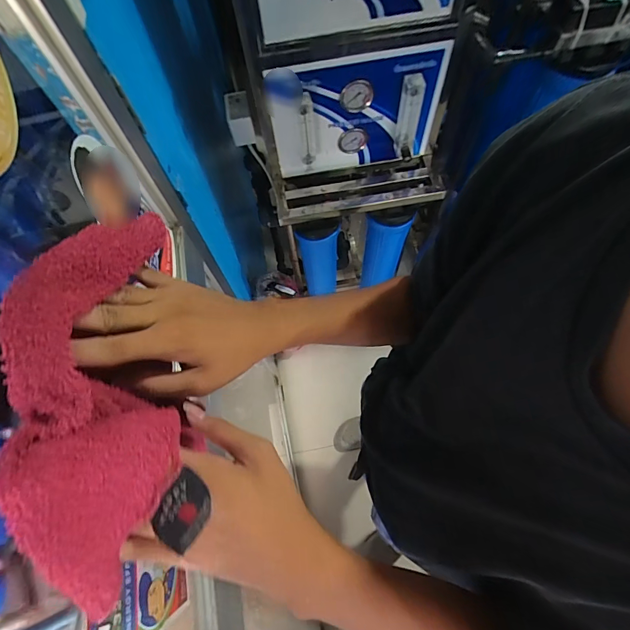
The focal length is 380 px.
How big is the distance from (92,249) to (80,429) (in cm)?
10.8

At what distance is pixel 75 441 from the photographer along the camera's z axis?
0.185m

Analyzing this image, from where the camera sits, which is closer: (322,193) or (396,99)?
(396,99)

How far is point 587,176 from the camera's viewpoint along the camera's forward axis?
207 millimetres

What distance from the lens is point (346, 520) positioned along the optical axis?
1206 millimetres

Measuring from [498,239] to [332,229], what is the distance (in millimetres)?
702

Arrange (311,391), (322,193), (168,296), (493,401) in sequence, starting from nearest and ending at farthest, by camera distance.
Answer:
(493,401), (168,296), (322,193), (311,391)

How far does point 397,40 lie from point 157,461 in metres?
0.746

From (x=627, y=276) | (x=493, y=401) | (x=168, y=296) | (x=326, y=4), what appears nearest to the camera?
(x=627, y=276)

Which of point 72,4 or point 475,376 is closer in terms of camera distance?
point 475,376

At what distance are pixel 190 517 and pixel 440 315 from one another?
246 mm

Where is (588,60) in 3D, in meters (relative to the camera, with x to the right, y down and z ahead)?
(0.468, -0.435, 0.643)

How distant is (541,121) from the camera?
0.773 feet

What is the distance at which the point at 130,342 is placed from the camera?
243mm

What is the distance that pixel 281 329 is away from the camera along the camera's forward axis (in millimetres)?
325

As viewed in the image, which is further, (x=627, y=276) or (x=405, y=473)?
(x=405, y=473)

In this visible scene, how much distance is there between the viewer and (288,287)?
1.090 meters

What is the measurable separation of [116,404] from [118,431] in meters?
0.044

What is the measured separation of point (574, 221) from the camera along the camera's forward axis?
0.212 meters

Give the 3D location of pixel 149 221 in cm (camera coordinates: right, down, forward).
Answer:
(-11.7, -6.6, 26.6)

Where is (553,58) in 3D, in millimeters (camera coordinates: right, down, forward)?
(400, -431, 633)

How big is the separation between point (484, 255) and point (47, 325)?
270 millimetres

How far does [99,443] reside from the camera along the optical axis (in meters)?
0.192
